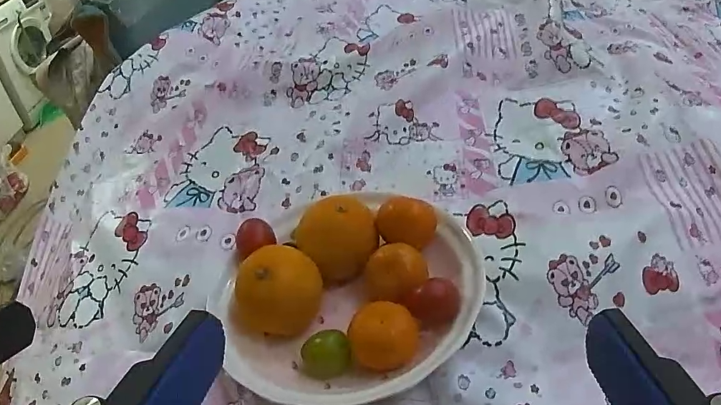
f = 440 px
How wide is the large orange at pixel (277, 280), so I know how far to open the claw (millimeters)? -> 59
